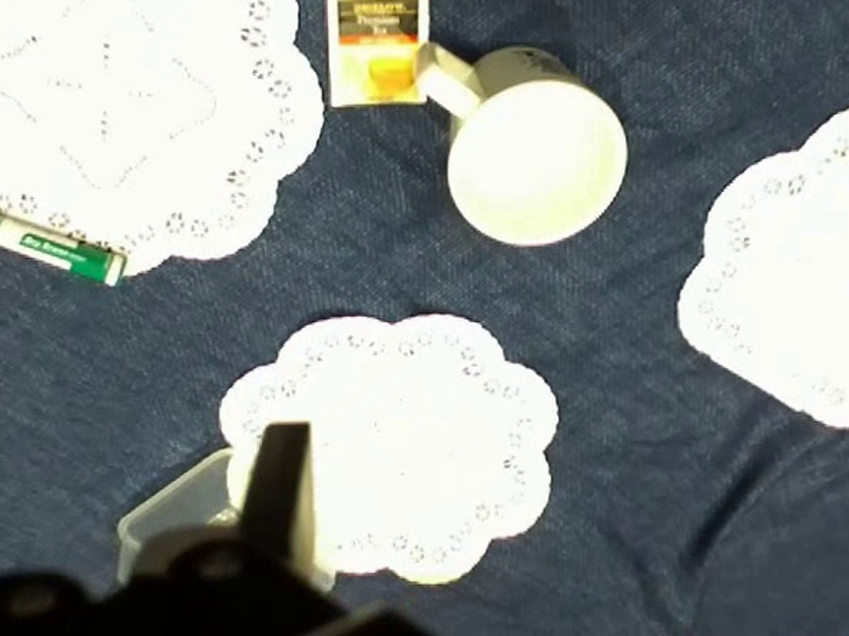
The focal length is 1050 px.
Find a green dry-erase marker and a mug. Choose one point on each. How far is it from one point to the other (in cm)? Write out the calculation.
Green dry-erase marker: pixel (92, 261), depth ≈ 66.8 cm
Mug: pixel (537, 156), depth ≈ 58.6 cm
Offset across the image ≈ 27.7 cm
Depth offset = 66.8 − 58.6 = 8.2 cm
Total distance = √(offset across the image² + depth offset²) = √(27.7² + 8.2²) = 28.9 cm
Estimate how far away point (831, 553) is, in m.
0.895
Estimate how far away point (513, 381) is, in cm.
76.5
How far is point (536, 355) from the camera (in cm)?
75.4
